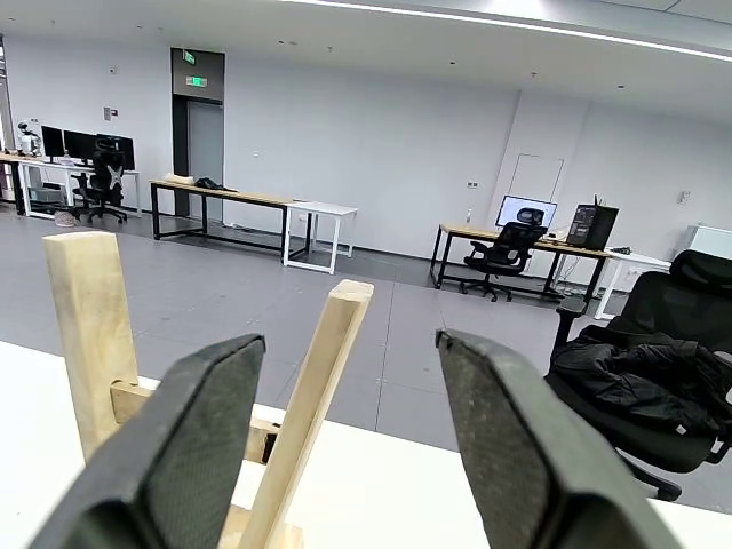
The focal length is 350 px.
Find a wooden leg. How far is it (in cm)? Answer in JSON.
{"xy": [347, 303], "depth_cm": 13.9}
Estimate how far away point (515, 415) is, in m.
0.063
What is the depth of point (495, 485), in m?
0.070
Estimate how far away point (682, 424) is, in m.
0.907
